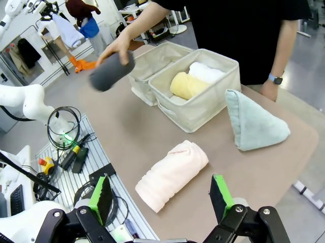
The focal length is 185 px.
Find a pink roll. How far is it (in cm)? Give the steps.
Position in the image: (172, 173)
Opposite edges: (143, 200), (199, 146)
Span in pixels = sqrt((199 - 143)^2 + (200 - 146)^2) = 78 px
Physical span ≈ 21.6 cm
Distance from the camera = focal length * physical span / span in pixels = 185 * 21.6 / 78 = 51.2 cm
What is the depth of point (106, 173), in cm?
80.1
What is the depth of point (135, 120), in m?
0.757
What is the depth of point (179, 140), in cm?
63.0
